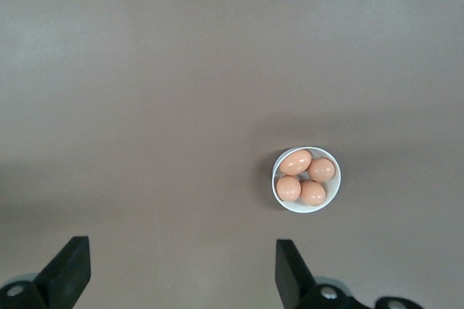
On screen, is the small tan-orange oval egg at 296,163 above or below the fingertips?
The small tan-orange oval egg at 296,163 appears above the fingertips in the photo.
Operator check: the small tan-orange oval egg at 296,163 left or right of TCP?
From what I can see, right.
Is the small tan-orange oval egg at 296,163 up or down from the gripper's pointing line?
The gripper should go down.
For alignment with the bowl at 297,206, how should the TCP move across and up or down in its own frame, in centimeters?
The gripper should go 17.4 cm right and 11.7 cm down.
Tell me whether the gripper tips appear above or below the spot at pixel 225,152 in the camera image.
The gripper tips appear below the spot at pixel 225,152 in the camera image.
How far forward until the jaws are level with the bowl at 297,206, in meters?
0.373 m from the fingertips.
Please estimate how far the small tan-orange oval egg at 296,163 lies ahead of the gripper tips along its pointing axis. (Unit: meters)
Something like 0.371 m.
